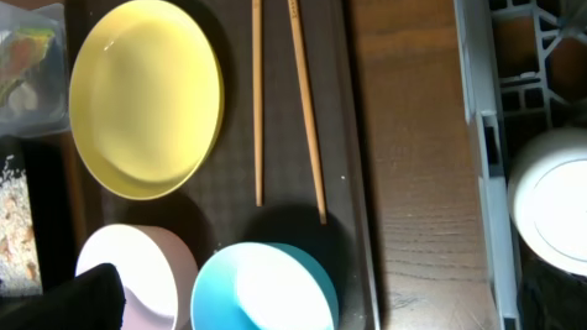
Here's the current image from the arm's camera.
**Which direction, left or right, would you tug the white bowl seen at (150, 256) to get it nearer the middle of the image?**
right

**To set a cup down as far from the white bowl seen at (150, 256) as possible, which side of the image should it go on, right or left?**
right

